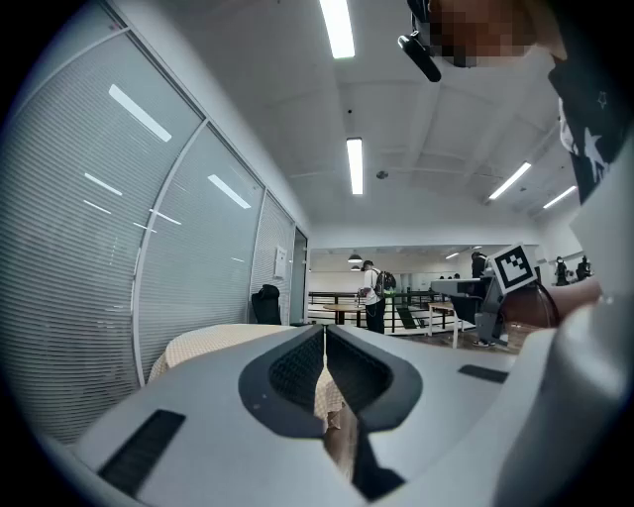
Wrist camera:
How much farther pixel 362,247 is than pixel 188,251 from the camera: 2.65 metres.
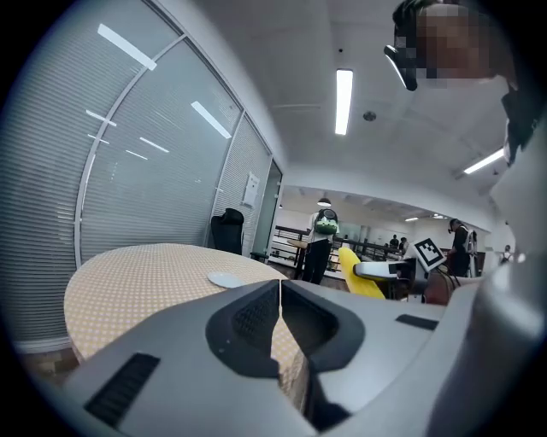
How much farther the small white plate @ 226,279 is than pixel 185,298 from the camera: 0.20 metres.
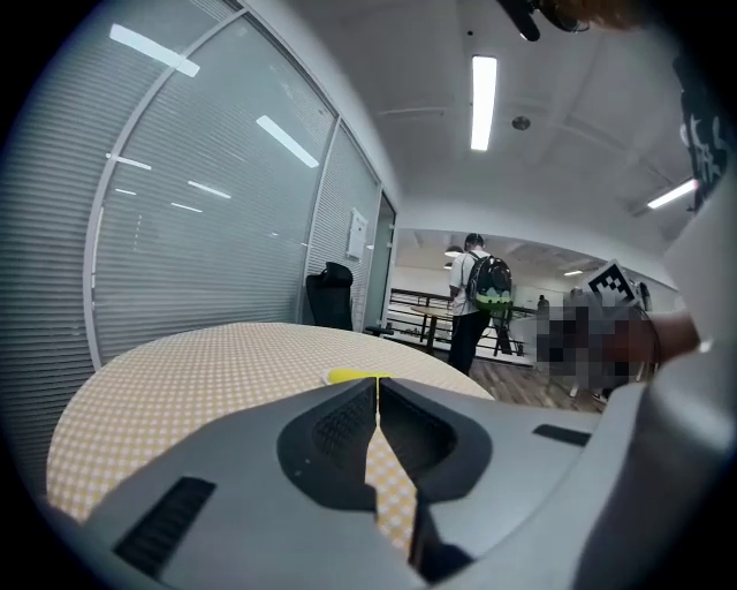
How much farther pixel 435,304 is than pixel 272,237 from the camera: 2.22 metres.
